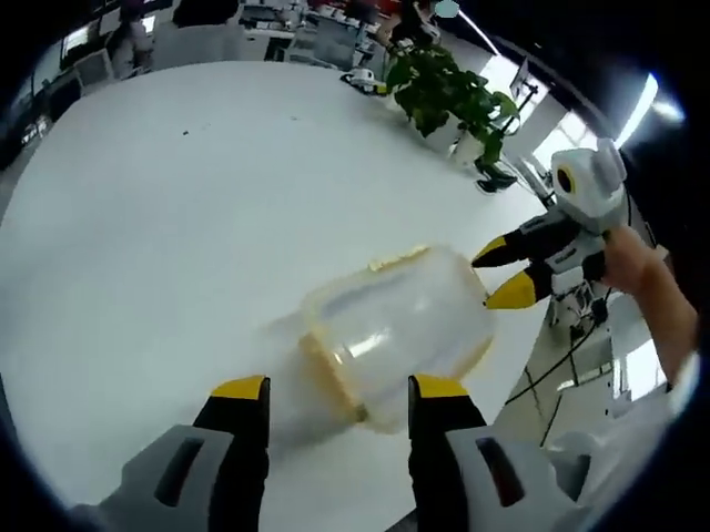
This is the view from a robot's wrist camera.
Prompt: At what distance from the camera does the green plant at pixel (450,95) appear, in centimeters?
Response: The camera is separated from the green plant at pixel (450,95) by 39.6 centimeters.

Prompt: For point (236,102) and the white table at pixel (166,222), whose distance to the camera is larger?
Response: From the camera's viewpoint, the farther of point (236,102) and the white table at pixel (166,222) is point (236,102).

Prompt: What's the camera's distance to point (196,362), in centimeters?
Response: The range from the camera to point (196,362) is 14.8 centimeters.

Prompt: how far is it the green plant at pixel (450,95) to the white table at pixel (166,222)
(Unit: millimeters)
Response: distance from the green plant at pixel (450,95) to the white table at pixel (166,222) is roughly 586 millimeters

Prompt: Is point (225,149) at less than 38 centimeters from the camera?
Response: Yep.

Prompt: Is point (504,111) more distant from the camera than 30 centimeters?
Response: Yep.

